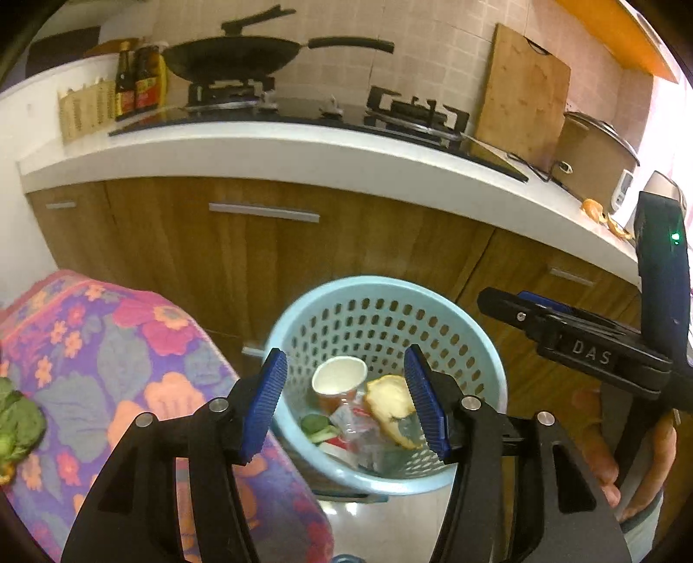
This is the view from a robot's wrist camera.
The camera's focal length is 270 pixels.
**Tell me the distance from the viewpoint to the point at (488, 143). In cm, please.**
Roughly 65.6 cm.

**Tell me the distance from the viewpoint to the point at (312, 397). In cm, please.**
Roughly 40.1 cm.

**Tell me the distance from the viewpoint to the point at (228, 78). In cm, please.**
Roughly 38.5 cm.

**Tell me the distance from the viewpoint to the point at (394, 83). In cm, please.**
Roughly 62.4 cm.

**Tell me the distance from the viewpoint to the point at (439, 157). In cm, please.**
Roughly 27.9 cm.

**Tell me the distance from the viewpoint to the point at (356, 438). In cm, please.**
Roughly 34.3 cm.

